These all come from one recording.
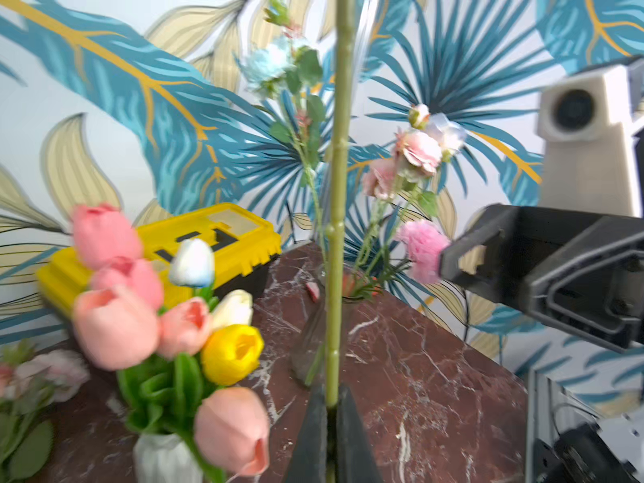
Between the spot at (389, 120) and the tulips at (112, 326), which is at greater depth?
The spot at (389, 120).

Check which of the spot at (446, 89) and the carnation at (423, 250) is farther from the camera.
The spot at (446, 89).

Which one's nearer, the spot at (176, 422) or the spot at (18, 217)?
The spot at (176, 422).

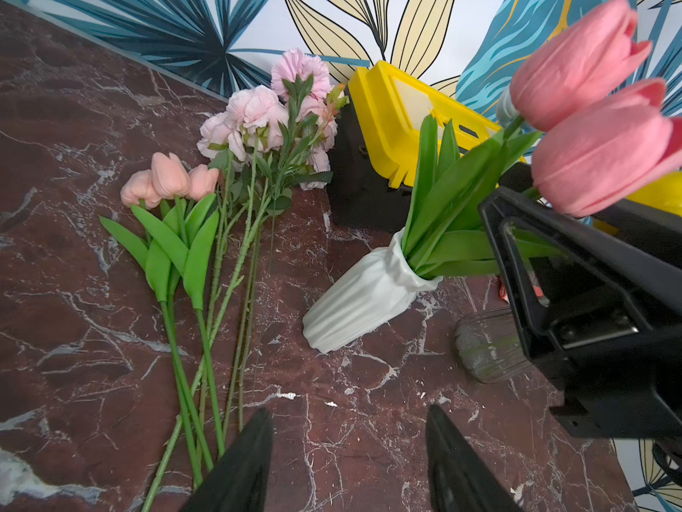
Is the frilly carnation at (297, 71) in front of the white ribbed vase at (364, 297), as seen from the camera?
No.

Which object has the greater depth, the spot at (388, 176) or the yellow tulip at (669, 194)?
The spot at (388, 176).

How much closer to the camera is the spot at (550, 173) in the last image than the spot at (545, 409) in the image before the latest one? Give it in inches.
18.8 inches.

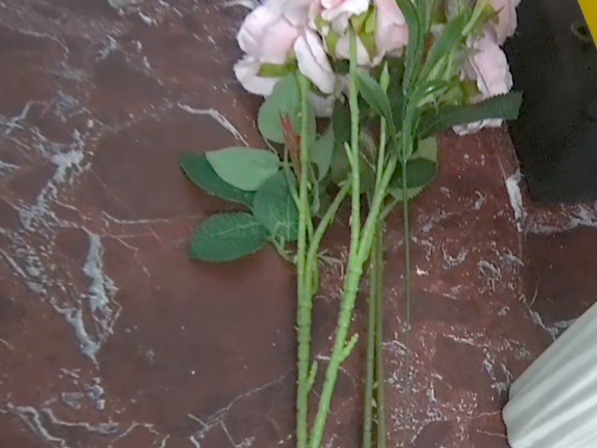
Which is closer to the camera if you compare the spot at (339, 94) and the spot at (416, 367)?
The spot at (416, 367).

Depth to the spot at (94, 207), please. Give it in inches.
Roughly 14.7 inches.

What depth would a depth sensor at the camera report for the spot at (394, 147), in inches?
Roughly 13.3 inches.

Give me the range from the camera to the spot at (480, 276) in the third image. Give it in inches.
Roughly 14.8 inches.

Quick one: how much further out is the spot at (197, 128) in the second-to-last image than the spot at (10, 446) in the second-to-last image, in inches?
Roughly 8.2 inches.

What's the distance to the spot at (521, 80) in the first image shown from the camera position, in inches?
Roughly 22.5 inches.

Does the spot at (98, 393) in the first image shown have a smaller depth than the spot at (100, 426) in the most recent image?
No.

